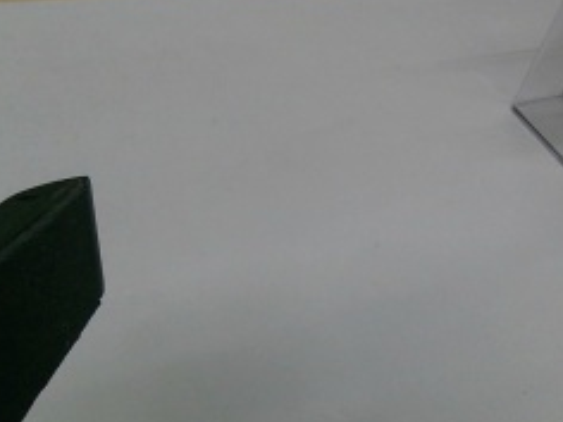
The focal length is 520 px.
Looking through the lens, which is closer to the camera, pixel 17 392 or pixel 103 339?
pixel 17 392

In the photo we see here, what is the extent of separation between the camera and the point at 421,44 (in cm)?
33.0

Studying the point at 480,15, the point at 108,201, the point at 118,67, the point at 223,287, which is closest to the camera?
the point at 223,287

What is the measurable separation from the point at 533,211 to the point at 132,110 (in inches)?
8.07

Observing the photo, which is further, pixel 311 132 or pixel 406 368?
pixel 311 132

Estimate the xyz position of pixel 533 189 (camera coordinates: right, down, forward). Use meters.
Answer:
(0.128, -0.011, 0.254)

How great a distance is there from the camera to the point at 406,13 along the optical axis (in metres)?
0.355

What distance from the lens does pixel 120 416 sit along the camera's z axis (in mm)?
171

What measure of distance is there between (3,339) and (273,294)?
0.142 meters

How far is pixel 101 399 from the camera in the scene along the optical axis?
17.3 cm

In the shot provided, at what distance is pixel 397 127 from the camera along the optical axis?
274mm

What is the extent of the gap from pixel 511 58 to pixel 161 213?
9.89 inches

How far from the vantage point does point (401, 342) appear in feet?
0.641

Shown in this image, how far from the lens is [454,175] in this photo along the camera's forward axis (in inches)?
10.04

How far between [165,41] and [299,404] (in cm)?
22.2

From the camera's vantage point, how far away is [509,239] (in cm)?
23.1

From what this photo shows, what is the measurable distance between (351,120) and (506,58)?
13.5cm

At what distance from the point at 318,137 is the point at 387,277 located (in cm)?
8.6

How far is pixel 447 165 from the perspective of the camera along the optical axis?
0.259 meters

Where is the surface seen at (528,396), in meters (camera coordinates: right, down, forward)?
(0.090, 0.068, 0.185)

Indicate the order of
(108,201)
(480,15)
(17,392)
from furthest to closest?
(480,15) → (108,201) → (17,392)

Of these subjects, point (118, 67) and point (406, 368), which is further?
point (118, 67)

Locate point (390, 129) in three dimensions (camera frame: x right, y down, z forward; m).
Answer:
(0.058, -0.043, 0.271)
